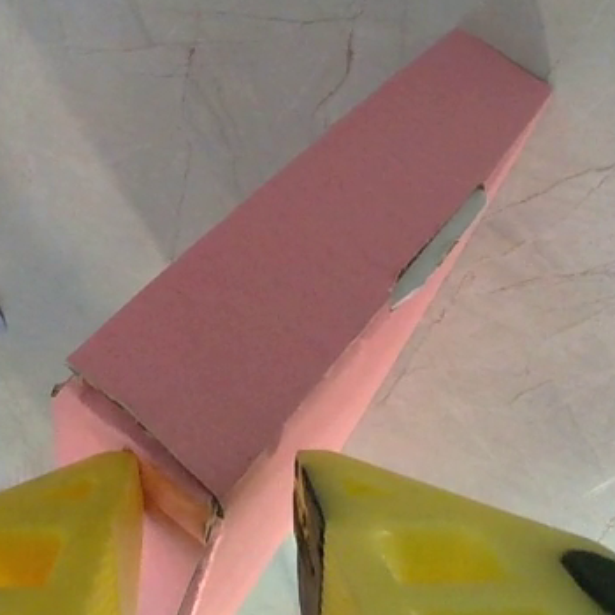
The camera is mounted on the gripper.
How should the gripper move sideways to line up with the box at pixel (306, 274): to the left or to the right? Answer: right
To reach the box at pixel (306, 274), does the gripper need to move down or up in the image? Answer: up
